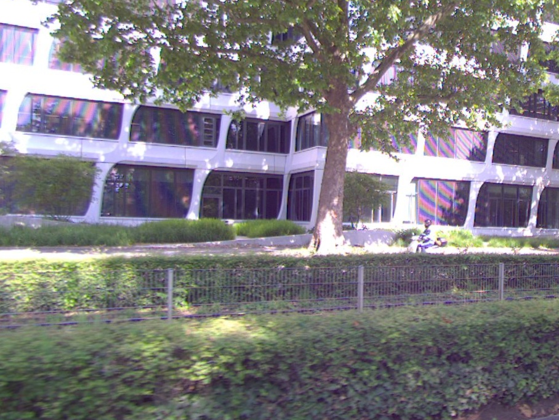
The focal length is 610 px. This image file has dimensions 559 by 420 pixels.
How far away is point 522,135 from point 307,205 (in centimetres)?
1753

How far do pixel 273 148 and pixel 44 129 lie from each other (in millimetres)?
13536

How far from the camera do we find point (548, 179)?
43.3 m

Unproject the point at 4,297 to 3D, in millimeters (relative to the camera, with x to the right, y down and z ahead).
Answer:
(-3933, 1252, 9932)

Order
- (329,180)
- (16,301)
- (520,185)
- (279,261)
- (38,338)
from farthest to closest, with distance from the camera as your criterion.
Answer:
1. (520,185)
2. (329,180)
3. (279,261)
4. (16,301)
5. (38,338)

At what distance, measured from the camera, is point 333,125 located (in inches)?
964

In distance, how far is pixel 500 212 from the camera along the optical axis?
138ft

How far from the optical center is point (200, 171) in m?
40.9

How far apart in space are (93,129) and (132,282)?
3044 cm

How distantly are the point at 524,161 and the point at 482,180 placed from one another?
404cm

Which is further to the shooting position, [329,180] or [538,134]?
[538,134]

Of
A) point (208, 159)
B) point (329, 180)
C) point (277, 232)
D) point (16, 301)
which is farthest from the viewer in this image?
point (208, 159)

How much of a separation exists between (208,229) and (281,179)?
13.2 m

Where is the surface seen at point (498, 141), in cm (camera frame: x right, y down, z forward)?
(1590, -486, 4229)

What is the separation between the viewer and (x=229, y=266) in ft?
36.4

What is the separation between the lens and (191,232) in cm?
2977

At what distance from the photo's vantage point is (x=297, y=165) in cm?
3994

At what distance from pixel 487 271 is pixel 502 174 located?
31.0 m

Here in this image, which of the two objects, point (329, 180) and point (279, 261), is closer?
point (279, 261)

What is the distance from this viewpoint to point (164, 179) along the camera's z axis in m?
40.5

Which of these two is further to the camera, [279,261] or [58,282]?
[279,261]

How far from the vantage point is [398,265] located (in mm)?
12220

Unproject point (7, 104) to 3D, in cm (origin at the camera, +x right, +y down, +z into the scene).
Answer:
(-1461, -553, 3767)
